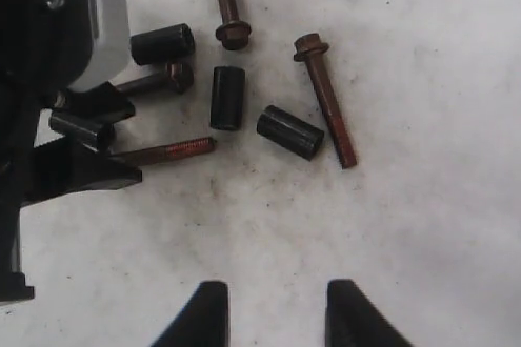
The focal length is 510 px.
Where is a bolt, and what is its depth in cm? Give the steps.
Location: (323, 98)
Endpoints: (307, 35), (337, 153)
Apparent span = sqrt((337 - 307)^2 + (153 - 35)^2) = 122 px
True span ≈ 6.6 cm
Depth = focal length * true span / apparent span = 510 * 6.6 / 122 = 27.6 cm
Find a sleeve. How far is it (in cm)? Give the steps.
Location: (289, 131)
Endpoints: (260, 117), (319, 147)
Apparent span = sqrt((319 - 260)^2 + (147 - 117)^2) = 66 px
True span ≈ 3.6 cm
Depth = focal length * true span / apparent span = 510 * 3.6 / 66 = 27.8 cm
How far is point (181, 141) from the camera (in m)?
0.299
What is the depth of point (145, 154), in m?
0.300
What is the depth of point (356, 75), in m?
0.284
